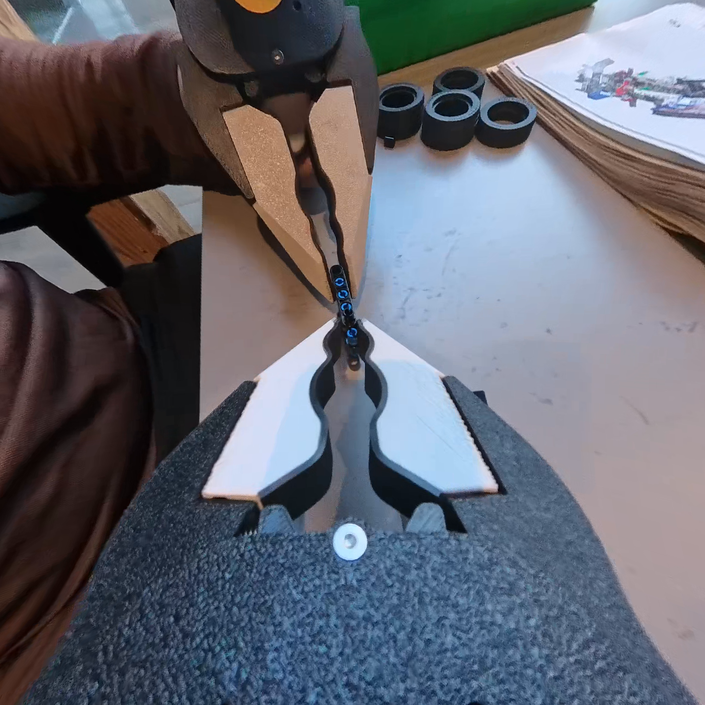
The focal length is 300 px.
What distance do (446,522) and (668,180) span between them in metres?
0.246

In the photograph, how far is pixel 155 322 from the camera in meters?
0.319

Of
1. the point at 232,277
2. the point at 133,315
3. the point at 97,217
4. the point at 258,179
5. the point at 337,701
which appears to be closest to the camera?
the point at 337,701

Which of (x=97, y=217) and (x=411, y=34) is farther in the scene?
(x=97, y=217)

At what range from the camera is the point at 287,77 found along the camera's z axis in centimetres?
14.5

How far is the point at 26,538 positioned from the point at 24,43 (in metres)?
0.367

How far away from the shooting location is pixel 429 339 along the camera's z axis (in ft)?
0.588

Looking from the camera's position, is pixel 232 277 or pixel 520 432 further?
pixel 232 277

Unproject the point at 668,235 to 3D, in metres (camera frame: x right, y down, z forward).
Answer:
(0.199, -0.074, 0.186)

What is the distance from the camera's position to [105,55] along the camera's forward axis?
0.218 metres

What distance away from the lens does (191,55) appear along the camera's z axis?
0.134m

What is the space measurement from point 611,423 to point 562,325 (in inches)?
2.24

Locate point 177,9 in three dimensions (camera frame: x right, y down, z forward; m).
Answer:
(-0.076, -0.149, 0.128)

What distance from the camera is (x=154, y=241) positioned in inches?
32.15

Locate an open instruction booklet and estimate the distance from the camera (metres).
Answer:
[629,87], 0.224 metres

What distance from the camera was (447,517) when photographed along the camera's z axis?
62 millimetres

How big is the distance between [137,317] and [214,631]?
36.7 centimetres

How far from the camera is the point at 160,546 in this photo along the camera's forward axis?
5.4 centimetres
